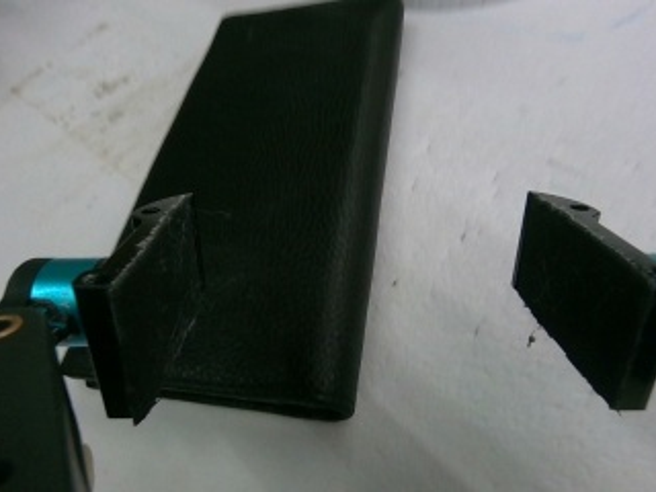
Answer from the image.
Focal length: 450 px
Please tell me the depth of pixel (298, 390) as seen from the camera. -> Looks like 11.0 cm.
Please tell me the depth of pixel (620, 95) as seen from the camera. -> Looks like 16.4 cm.
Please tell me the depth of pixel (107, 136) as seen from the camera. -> Looks like 22.2 cm.
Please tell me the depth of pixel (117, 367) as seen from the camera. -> Looks like 6.9 cm.
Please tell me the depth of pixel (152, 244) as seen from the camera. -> Looks like 7.9 cm.
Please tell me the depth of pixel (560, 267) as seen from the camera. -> Looks like 9.0 cm.
